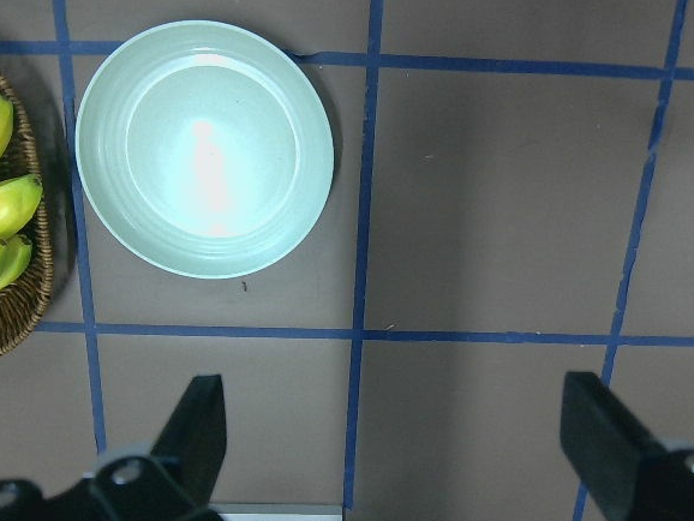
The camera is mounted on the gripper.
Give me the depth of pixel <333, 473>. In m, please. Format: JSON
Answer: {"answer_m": 0.555}
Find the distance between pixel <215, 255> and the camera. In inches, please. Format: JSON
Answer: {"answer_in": 18.3}
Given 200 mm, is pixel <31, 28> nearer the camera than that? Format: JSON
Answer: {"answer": false}
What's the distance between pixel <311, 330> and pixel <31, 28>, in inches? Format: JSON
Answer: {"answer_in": 12.9}
